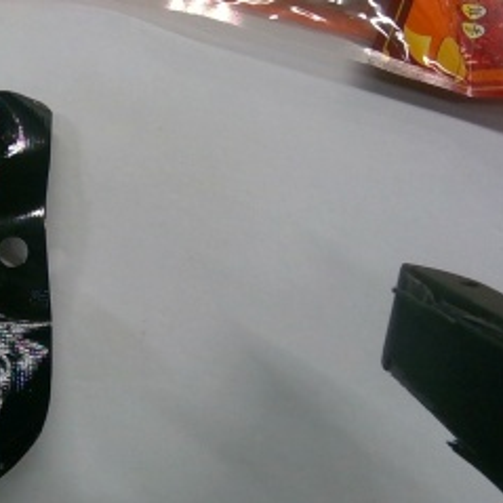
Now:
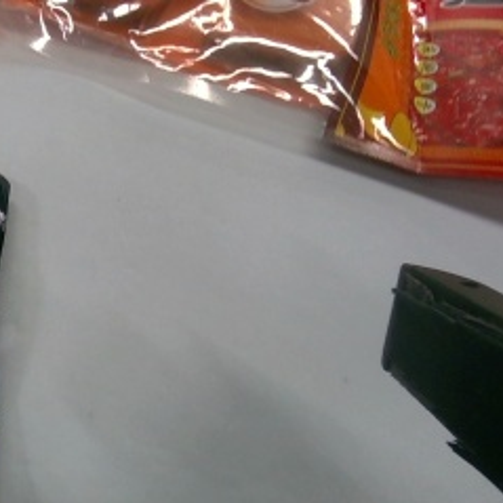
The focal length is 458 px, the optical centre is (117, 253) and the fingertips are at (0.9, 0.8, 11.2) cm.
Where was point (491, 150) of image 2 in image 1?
out of view
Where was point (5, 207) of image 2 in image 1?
[47, 135]
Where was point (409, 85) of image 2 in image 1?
[456, 10]
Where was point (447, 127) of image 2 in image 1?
[497, 50]
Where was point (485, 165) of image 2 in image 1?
out of view
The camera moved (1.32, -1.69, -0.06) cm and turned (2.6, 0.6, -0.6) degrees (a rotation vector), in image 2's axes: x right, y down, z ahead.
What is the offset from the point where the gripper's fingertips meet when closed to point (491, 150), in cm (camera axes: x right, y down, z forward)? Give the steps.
Match in image 1: out of view, so can't triangulate
Estimated depth ≈ 15.4 cm
Right of the camera = (x − centre x) × depth / focal length = (491 − 117) × 15.4 / 458 = 12.6 cm
Down from the camera = (y − centre y) × depth / focal length = (150 − 253) × 15.4 / 458 = -3.5 cm
From the fingertips = (right, down, depth) − fingertips = (12.6, -3.5, 15.4) − (0.9, 0.8, 11.2) = (11.7, -4.3, 4.2) cm
Is that point where the fingertips would close? no
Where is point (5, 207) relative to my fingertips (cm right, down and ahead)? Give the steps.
Match in image 1: (47, 135)
Lens distortion: small
Without the rotation = (47, 135) rotated by (-2.6, -0.6, 0.6) degrees = (44, 156)
Parallax in y = 156 − 207 = -51 px
Pixels from centre = 156 − 253 = -97 px
Depth = (focal length × move down − pixels from centre × move ahead) / parallax = (458 × (-1.69) − (-97) × (-0.06)) / (-51) = (-774.02 − 5.82) / (-51) = -779.84 / (-51) = 15.3 cm
Right of the camera = (x − centre x) × depth / focal length = (5 − 117) × 15.3 / 458 = -3.7 cm
Down from the camera = (y − centre y) × depth / focal length = (207 − 253) × 15.3 / 458 = -1.5 cm
From the fingertips = (right, down, depth) − fingertips = (-3.7, -1.5, 15.3) − (0.9, 0.8, 11.2) = (-4.6, -2.3, 4.1) cm
Is that point where the fingertips would close? no
